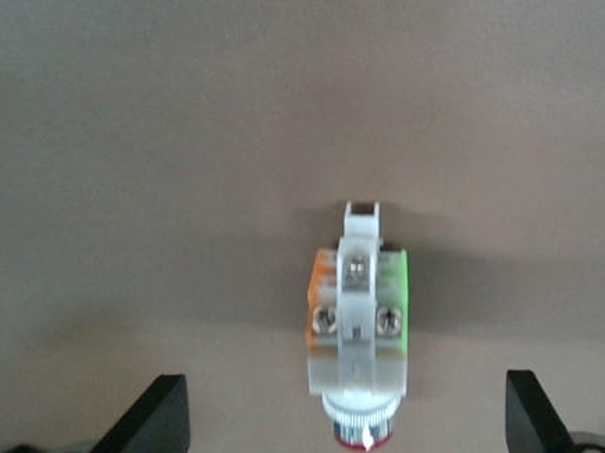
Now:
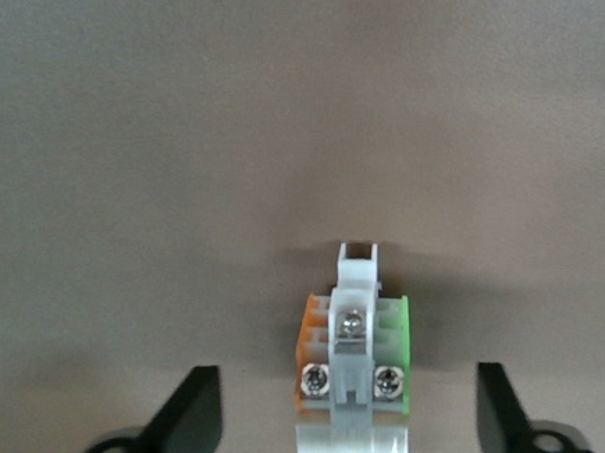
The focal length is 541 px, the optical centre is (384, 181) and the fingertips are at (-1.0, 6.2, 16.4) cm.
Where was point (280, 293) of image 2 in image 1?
[291, 249]
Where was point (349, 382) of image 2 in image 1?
[355, 320]
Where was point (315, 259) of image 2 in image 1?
[323, 218]
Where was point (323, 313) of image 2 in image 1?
[331, 263]
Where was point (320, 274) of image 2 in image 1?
[328, 231]
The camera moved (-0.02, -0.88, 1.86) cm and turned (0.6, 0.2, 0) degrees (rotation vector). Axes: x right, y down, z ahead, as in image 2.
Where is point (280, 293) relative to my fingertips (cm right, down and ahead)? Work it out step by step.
Same point in image 1: (291, 249)
Lens distortion: small
Without the rotation = (291, 249) rotated by (-0.6, -0.2, 0) degrees = (289, 255)
Shift in y = 255 - 293 = -38 px
Pixels from centre = 255 - 181 = 74 px
Depth = (focal length * move down - pixels from centre * move ahead) / shift = (541 * (-0.88) - 74 * 1.86) / (-38) = (-476.08 - 137.64) / (-38) = -613.72 / (-38) = 16.2 cm
Right of the camera = (x - centre x) * depth / focal length = (280 - 384) * 16.2 / 541 = -3.1 cm
Down from the camera = (y - centre y) * depth / focal length = (293 - 181) * 16.2 / 541 = 3.4 cm
From the fingertips = (right, down, depth) - fingertips = (-3.1, 3.4, 16.2) - (-1.0, 6.2, 16.4) = (-2.1, -2.8, -0.2) cm
Is that point where the fingertips would close? no
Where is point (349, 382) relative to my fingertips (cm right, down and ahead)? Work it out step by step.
Same point in image 1: (355, 320)
Lens distortion: small
Without the rotation = (355, 320) rotated by (-0.6, -0.2, 0) degrees = (353, 326)
Shift in y = 326 - 382 = -56 px
Pixels from centre = 326 - 181 = 145 px
Depth = (focal length * move down - pixels from centre * move ahead) / shift = (541 * (-0.88) - 145 * 1.86) / (-56) = (-476.08 - 269.7) / (-56) = -745.78 / (-56) = 13.3 cm
Right of the camera = (x - centre x) * depth / focal length = (349 - 384) * 13.3 / 541 = -0.9 cm
Down from the camera = (y - centre y) * depth / focal length = (382 - 181) * 13.3 / 541 = 4.9 cm
From the fingertips = (right, down, depth) - fingertips = (-0.9, 4.9, 13.3) - (-1.0, 6.2, 16.4) = (0.1, -1.3, -3.1) cm
Is that point where the fingertips would close? maybe
